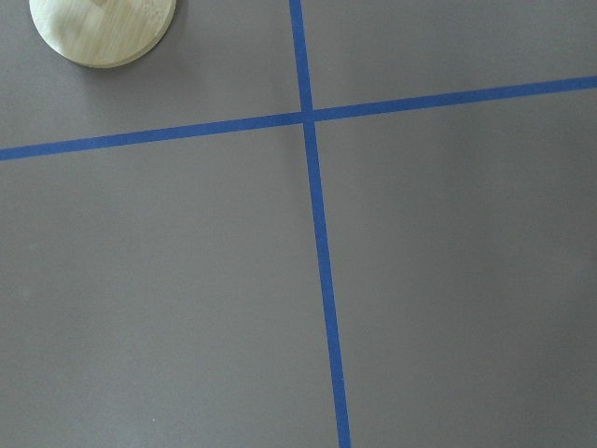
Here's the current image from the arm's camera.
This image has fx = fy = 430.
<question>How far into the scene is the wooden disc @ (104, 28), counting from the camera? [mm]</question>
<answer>367 mm.</answer>
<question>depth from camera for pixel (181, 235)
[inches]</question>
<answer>14.7 in.</answer>
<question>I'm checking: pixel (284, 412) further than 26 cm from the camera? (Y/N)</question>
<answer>Y.</answer>
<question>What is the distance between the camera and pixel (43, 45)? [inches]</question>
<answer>15.0 in.</answer>
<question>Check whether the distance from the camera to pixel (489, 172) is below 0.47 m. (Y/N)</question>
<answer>Y.</answer>
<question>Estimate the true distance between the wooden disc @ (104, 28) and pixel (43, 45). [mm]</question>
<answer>62 mm.</answer>
